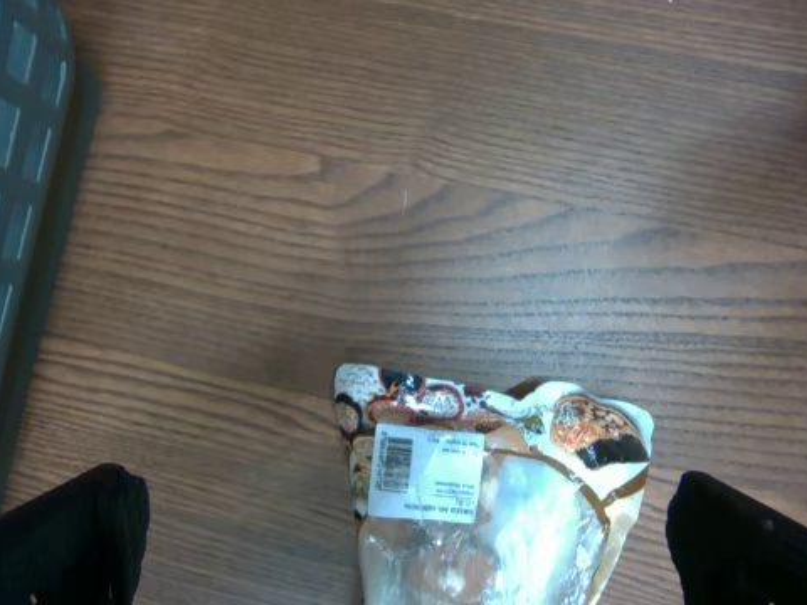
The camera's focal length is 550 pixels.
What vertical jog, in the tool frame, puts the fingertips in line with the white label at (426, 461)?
Down 9.7 centimeters
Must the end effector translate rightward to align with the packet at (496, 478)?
Yes
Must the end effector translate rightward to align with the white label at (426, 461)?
Yes
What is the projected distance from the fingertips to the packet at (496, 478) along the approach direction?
11.7 centimeters
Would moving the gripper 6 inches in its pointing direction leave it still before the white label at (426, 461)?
No
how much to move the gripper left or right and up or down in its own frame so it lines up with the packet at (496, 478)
Right 4.3 centimeters and down 10.7 centimeters
